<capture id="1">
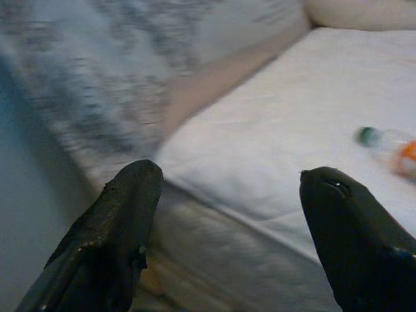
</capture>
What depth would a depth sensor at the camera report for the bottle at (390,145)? It's about 42.1 cm away.
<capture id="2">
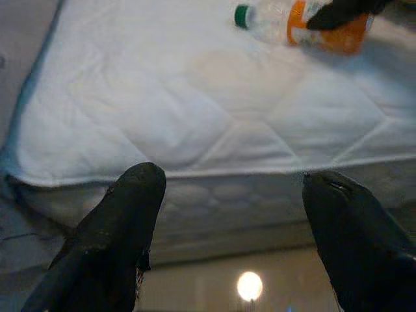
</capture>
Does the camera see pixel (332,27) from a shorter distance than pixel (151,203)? no
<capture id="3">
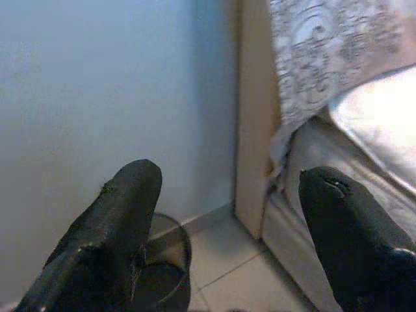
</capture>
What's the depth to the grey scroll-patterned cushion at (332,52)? 42.1 cm or so.
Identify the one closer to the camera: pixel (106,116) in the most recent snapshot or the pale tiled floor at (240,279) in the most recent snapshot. Pixel (106,116) in the most recent snapshot, I think.
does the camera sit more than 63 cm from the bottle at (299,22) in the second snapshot no
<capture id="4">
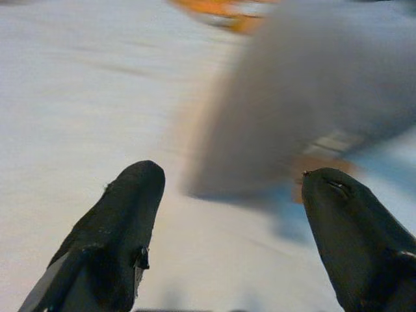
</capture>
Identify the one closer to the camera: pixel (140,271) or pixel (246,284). The closer one is pixel (140,271).
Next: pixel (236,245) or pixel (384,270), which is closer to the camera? That would be pixel (384,270).
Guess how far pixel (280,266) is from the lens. Roughly 26.5 cm.
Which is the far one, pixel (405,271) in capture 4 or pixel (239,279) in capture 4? The more distant is pixel (239,279) in capture 4.
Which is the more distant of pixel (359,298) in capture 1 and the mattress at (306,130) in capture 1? The mattress at (306,130) in capture 1 is further away.
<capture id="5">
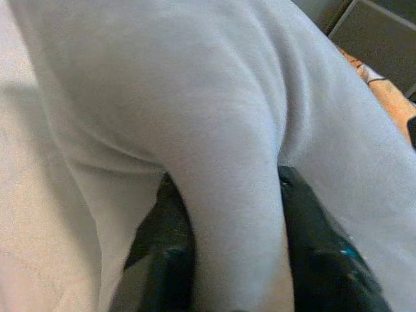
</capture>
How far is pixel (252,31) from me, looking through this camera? I'd say 8.7 cm.
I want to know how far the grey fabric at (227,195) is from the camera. That's 5.9 cm.
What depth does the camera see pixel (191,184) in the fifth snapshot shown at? I'd estimate 6.1 cm.
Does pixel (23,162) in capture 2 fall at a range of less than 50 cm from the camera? yes
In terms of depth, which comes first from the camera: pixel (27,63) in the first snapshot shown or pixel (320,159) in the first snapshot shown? I'd say pixel (27,63) in the first snapshot shown.
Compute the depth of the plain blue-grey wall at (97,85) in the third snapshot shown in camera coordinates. Maybe 49.2 cm.
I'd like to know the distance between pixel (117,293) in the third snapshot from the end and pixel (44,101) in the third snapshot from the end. Just about 48.2 cm.
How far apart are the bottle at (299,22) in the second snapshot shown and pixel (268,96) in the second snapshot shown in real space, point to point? It comes to 10.8 cm.
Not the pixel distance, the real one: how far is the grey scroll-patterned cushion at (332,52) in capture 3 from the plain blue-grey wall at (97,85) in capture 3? I'd say 40.7 cm.
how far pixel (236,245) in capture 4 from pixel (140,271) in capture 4 Roughly 21.5 cm in a straight line.
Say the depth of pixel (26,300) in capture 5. 18.2 cm.
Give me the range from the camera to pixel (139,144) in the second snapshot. About 36.8 cm.
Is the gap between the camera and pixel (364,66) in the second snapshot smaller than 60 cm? yes
